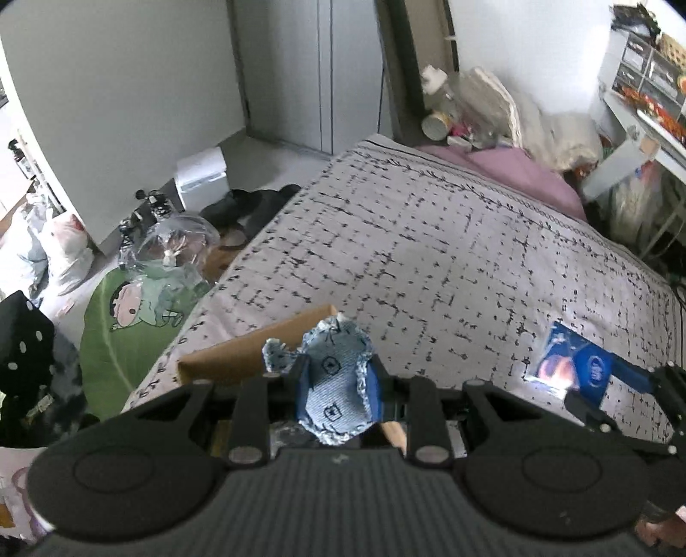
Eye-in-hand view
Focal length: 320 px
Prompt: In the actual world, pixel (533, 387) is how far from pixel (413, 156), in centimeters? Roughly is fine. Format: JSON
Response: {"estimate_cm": 45}

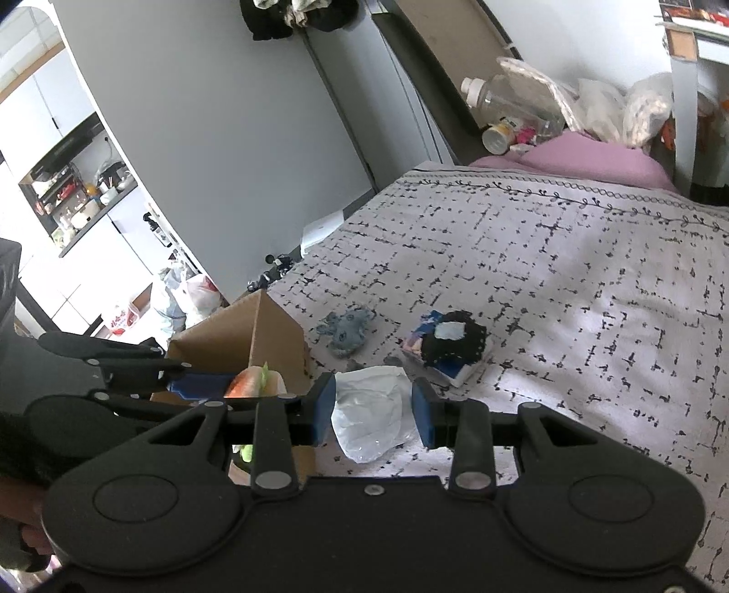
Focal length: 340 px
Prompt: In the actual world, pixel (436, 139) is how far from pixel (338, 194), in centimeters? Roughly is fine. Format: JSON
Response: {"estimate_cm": 58}

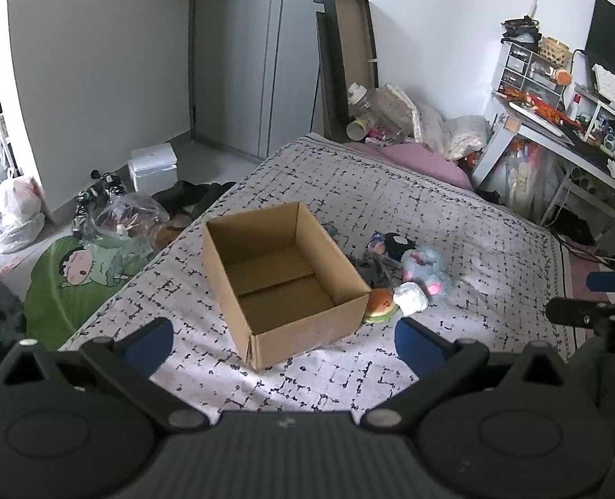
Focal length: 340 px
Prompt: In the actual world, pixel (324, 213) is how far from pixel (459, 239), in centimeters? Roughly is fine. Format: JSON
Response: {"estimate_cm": 29}

